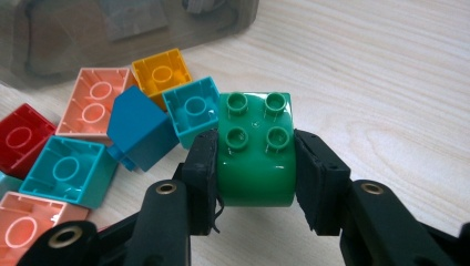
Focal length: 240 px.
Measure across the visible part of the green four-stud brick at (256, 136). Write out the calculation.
True span: about 4.7 cm
Edges: (256, 93), (256, 206)
Span in pixels = 206 - 93 = 113 px
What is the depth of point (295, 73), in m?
0.181
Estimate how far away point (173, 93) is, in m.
0.146
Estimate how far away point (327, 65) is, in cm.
18.5
